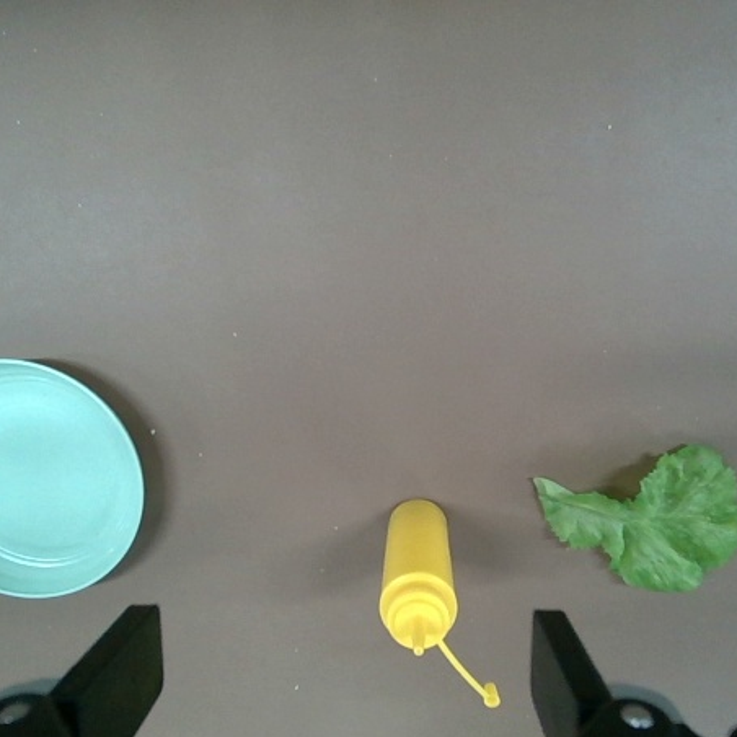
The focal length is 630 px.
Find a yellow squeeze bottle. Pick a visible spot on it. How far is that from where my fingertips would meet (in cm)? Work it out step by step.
Where the fingertips would meet: pixel (352, 623), depth ≈ 16.4 cm
Yellow squeeze bottle: pixel (416, 602), depth ≈ 36.7 cm
Ahead = object depth − fingertip depth = 36.7 − 16.4 = 20.3 cm
Right of the fingertips ≈ 2.4 cm
Down from the fingertips ≈ 6.2 cm
Distance = √(ahead² + right² + down²) = √(20.3² + 2.4² + 6.2²) = 21.4 cm
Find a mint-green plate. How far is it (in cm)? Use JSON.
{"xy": [18, 468], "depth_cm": 51.4}
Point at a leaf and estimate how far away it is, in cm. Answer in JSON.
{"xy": [677, 530], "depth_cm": 49.9}
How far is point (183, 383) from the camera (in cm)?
50.1
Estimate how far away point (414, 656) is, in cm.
54.4
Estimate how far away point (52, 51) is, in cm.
45.4
